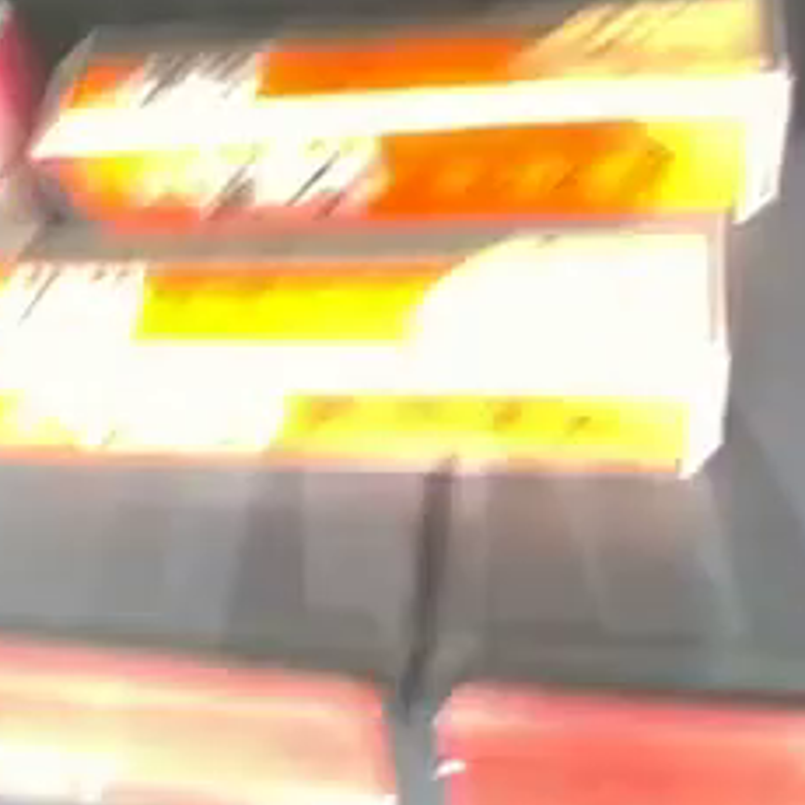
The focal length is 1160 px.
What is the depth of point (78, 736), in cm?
28.3
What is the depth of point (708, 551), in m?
0.258
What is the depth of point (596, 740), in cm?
24.8
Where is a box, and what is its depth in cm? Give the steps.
Position in the image: (554, 110)
Opposite edges: (39, 134), (790, 97)
Span in the image = √((790 - 39)² + (134 - 97)²) = 752 px
Actual span ≈ 19.4 cm
Depth = focal length · actual span / span in the image = 1160 · 19.4 / 752 = 29.9 cm
